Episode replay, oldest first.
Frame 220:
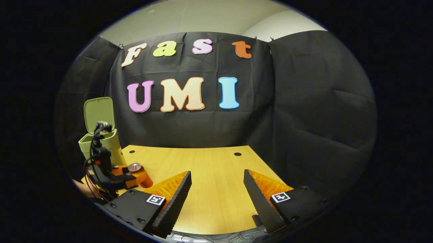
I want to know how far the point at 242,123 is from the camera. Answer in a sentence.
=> It's 841 millimetres away.
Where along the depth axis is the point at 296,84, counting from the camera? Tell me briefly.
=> Looks like 587 millimetres.
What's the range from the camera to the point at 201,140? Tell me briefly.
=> Somewhere near 868 millimetres.
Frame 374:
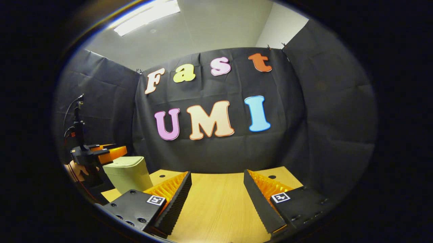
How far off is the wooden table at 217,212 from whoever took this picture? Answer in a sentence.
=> Its depth is about 347 millimetres.
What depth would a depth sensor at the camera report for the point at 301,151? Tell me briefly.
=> Around 644 millimetres.
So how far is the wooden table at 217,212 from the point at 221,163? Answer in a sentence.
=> The distance is about 477 millimetres.
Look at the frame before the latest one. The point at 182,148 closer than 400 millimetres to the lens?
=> no
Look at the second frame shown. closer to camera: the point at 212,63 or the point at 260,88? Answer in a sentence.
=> The point at 260,88 is closer to the camera.
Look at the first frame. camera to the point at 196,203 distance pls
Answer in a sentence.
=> The point at 196,203 sits about 316 millimetres away.
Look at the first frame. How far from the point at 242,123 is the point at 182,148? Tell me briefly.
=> About 535 millimetres, straight-line.
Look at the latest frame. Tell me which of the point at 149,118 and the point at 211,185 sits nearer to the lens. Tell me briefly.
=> The point at 211,185.
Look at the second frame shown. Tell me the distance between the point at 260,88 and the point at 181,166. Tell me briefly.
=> Estimated: 956 millimetres.
